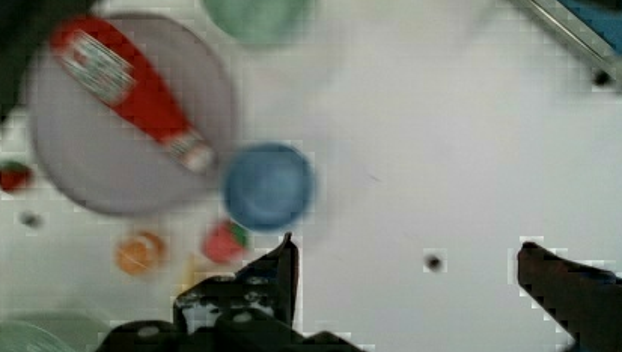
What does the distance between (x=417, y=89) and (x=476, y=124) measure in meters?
0.08

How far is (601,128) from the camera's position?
537 millimetres

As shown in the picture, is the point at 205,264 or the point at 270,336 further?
the point at 205,264

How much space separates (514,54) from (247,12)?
1.006ft

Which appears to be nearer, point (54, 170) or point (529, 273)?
point (529, 273)

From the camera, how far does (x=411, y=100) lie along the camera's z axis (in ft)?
1.73

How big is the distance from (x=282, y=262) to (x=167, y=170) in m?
0.40

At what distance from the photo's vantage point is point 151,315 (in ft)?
1.70

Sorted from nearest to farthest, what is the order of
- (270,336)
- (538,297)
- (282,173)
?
1. (270,336)
2. (538,297)
3. (282,173)

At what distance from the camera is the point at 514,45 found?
53.5cm

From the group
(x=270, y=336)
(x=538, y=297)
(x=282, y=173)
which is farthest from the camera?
(x=282, y=173)

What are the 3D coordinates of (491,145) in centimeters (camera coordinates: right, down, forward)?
(20.7, -3.5, 53.0)

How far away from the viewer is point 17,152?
0.52 metres

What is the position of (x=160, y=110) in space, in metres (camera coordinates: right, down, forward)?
(-0.141, -0.062, 0.438)

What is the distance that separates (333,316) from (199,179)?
0.21 metres

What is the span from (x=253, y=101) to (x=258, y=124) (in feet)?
0.08

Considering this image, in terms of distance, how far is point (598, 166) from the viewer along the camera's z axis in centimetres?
53.5

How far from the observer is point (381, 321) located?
1.699 feet

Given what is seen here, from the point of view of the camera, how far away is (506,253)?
52.6 centimetres

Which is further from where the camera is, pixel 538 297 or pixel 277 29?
pixel 277 29

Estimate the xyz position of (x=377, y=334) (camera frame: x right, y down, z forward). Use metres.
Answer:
(0.073, 0.176, 0.516)

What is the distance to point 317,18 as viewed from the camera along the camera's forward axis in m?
0.52

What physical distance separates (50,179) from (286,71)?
28.5cm
